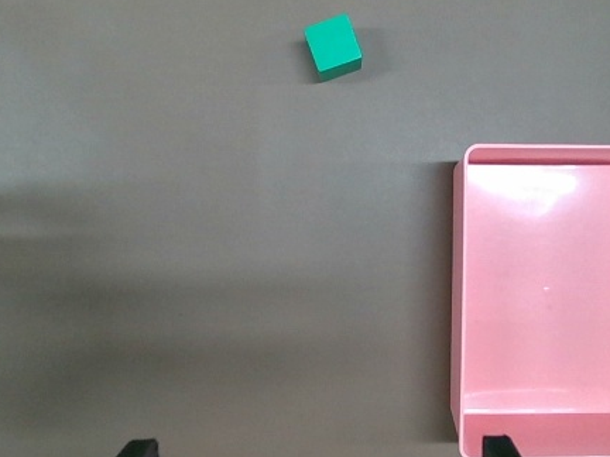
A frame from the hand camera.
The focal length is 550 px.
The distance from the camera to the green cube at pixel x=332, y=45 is 58.4 centimetres.
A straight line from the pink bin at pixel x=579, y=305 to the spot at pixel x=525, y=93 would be 25.6 centimetres long.
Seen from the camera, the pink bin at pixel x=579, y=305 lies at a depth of 61.5 centimetres.
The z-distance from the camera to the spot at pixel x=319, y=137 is 63.4 centimetres.
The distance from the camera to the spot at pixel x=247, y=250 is 64.8 centimetres.
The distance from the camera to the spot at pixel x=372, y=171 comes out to 63.1 centimetres.
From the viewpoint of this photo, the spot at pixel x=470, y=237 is 62.3 centimetres away.
